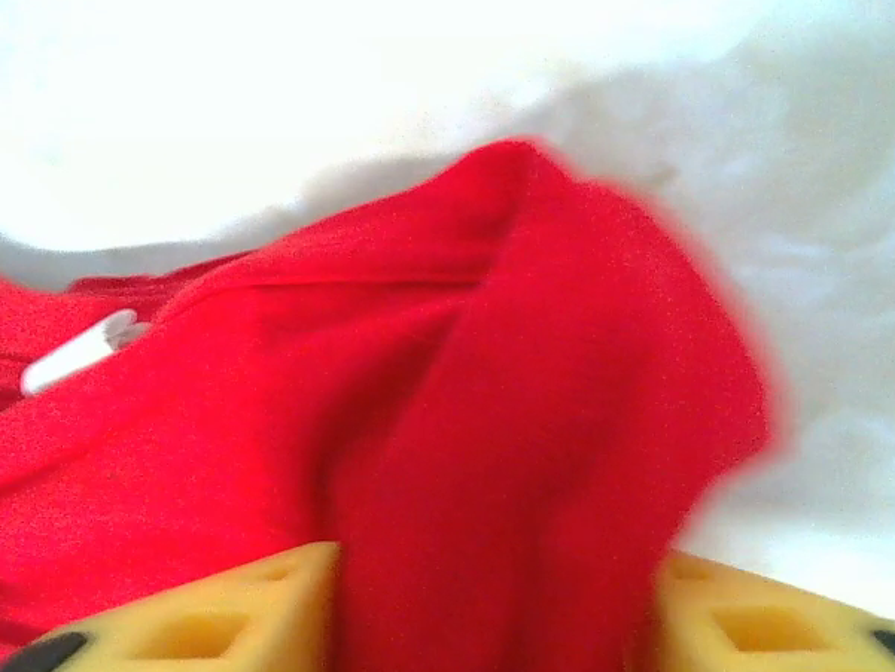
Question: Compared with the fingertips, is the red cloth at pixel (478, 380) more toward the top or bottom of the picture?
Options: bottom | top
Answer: top

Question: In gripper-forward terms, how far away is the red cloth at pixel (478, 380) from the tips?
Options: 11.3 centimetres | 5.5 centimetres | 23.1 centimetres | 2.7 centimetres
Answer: 2.7 centimetres

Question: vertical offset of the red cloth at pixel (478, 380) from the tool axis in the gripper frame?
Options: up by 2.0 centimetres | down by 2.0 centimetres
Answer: up by 2.0 centimetres

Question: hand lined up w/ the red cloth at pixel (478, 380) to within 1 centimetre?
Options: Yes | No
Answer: No

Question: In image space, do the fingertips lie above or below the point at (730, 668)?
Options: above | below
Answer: above

